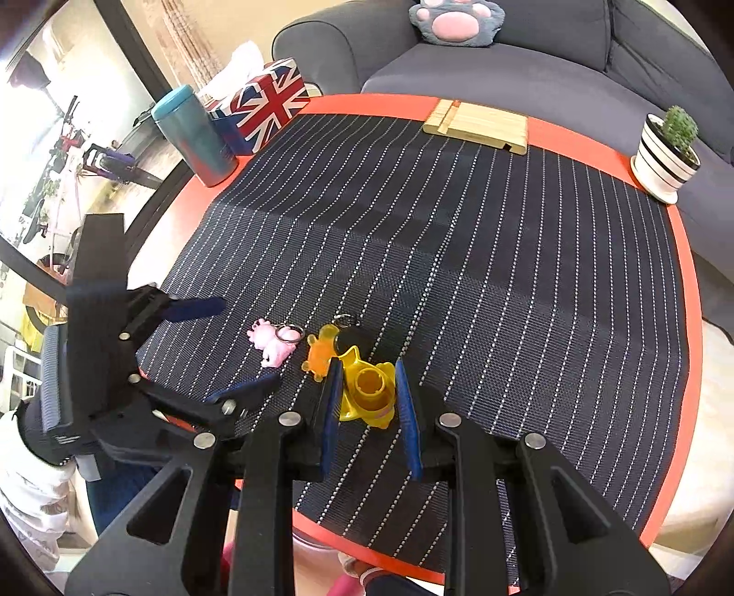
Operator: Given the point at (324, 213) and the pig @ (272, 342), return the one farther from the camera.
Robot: point at (324, 213)
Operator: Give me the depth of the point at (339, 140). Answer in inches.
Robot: 12.8
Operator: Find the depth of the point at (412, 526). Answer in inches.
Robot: 5.7
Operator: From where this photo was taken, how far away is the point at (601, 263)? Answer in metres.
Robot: 0.192
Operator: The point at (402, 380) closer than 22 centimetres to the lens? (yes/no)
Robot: yes
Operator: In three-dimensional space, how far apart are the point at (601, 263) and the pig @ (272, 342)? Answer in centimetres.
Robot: 29.6
